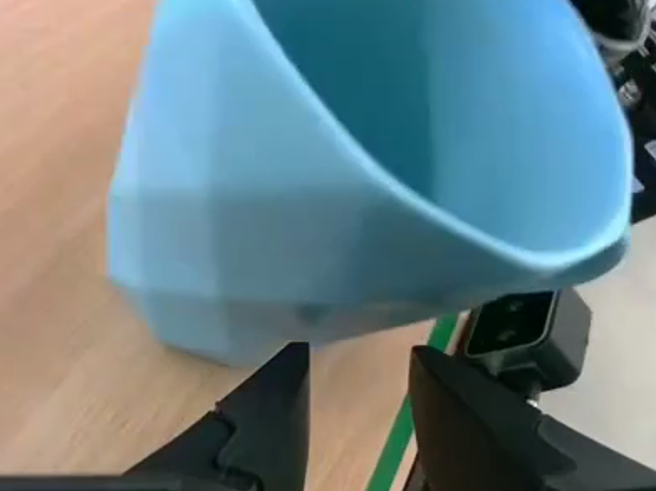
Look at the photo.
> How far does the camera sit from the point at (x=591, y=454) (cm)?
Roughly 6.3 cm
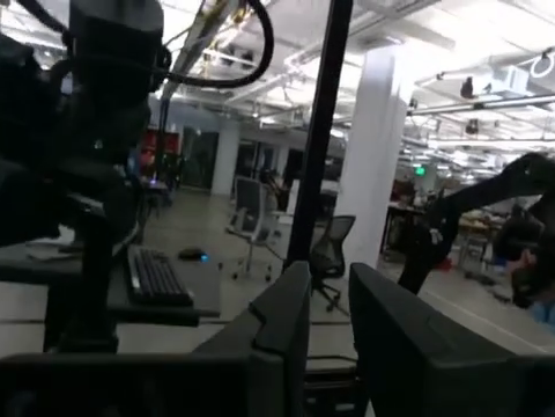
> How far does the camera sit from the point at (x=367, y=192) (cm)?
Roughly 383.6 cm
